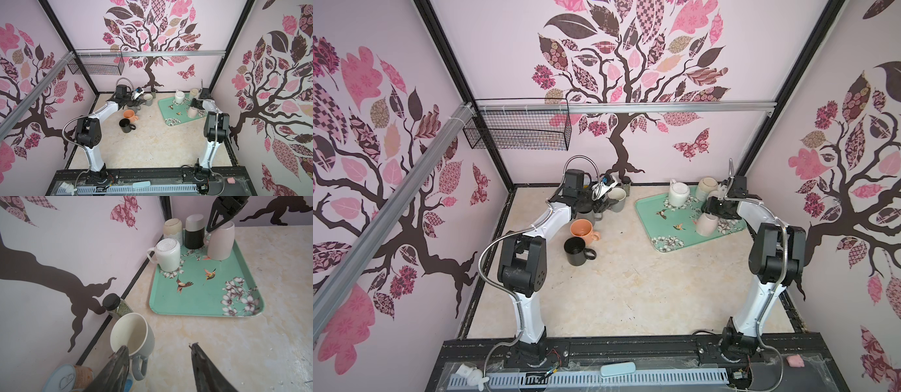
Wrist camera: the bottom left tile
Q: how far left right up down to get on the can at (68,378)
Answer in a sentence.
A: Relative to where the gripper currently aims, the can at (68,378) lies 19.6 centimeters left and 18.0 centimeters down.
Q: In the wrist camera's image, what's the vertical gap between the white mug at (167,253) and the gripper's pointing direction? Answer in a sentence.
A: In the eye-in-hand camera, the up/down gap between the gripper's aim and the white mug at (167,253) is 2.4 centimeters up.
Q: After a 4 centimeters push forward along its pointing axis, is the end effector still shy of the can at (68,378)? Reply YES or NO.
A: YES.
Q: Could you tell me how far to the left or right the white mug at (167,253) is from the fingers? Answer in a sentence.
A: The TCP must translate sideways to align with the white mug at (167,253), by 3.6 centimeters right.
Q: Tell the distance of the fingers tips to the spice jar at (116,306). Answer in a sentence.
A: The distance separating the spice jar at (116,306) from the fingertips is 21.0 centimeters.
